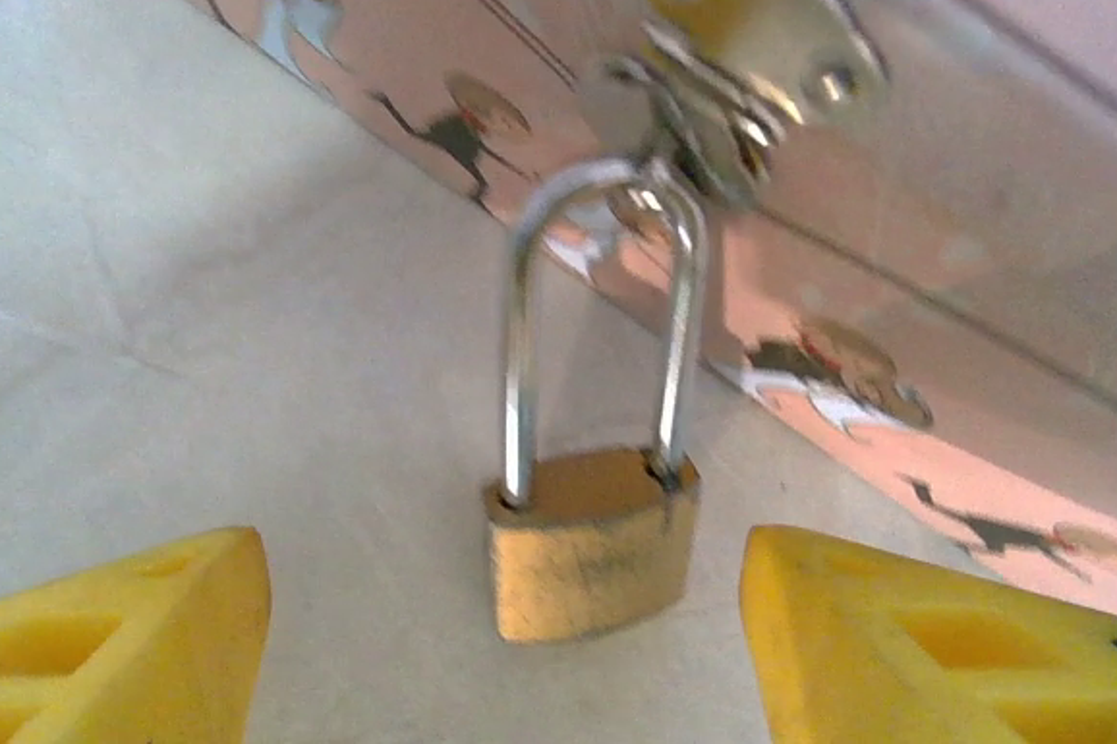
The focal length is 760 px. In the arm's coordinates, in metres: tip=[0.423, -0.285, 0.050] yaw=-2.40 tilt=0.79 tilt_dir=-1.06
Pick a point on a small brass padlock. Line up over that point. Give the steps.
Small brass padlock: pixel (592, 530)
Going straight down, the gripper lands at: (485, 565)
Gap right in the picture: about 0.012 m
Gap up in the picture: about 0.004 m
Picture right, in the arm's axes = (cos(yaw), sin(yaw)) = (cos(-2.40), sin(-2.40)) = (-0.737, -0.675)
Picture up, in the arm's axes = (-sin(yaw), cos(yaw)) = (0.675, -0.737)
Move = gap right * picture right + gap up * picture up = 0.012 * (-0.737, -0.675) + 0.004 * (0.675, -0.737) = (-0.006, -0.011) m
Goal = tip + move = (0.423, -0.285) + (-0.006, -0.011) = (0.417, -0.296) m
Length of the move = sqrt((-0.006)^2 + (-0.011)^2) = 0.013 m
Lined up before the move (within 0.02 m)? 0.013 < 0.02, so yes
